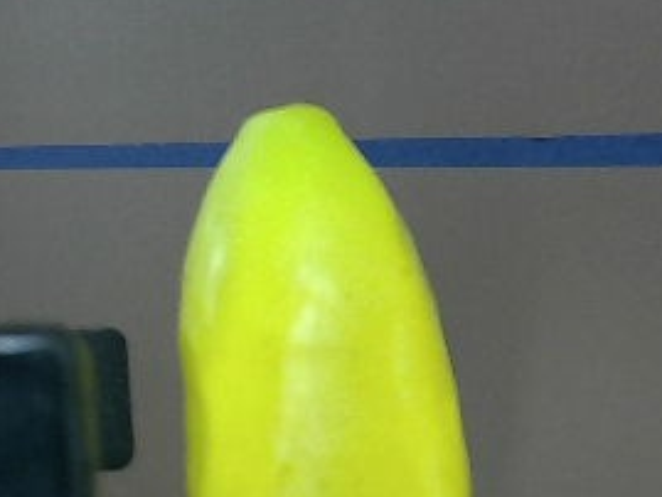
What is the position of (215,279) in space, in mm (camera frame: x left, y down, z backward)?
(14, 4, -134)

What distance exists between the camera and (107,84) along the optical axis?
493 millimetres

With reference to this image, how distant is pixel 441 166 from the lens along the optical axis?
403 mm

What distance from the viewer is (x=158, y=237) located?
0.467m

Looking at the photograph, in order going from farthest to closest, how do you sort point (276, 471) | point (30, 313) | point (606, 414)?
1. point (30, 313)
2. point (606, 414)
3. point (276, 471)

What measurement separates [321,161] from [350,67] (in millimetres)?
295

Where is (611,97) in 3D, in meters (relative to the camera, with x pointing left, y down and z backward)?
(-0.089, -0.048, -0.375)

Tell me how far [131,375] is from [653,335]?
8.40 inches

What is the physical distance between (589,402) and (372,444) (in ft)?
0.829

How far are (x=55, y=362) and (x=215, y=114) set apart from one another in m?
0.341

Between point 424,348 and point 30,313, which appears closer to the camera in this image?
point 424,348

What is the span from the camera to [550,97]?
386 millimetres

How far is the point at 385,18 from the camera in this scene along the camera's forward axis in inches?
16.68

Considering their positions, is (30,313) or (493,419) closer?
(493,419)

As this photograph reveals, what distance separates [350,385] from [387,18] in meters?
0.313

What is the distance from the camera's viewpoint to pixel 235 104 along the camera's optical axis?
1.494ft

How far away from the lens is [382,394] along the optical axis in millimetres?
128

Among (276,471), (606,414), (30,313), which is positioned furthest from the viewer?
(30,313)

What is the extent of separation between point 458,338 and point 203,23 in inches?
6.84

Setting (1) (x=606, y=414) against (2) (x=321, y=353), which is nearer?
(2) (x=321, y=353)

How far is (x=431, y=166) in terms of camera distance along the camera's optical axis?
15.96 inches

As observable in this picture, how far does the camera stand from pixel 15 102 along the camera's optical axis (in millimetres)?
522

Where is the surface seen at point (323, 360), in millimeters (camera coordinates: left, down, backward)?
(1, 13, -127)
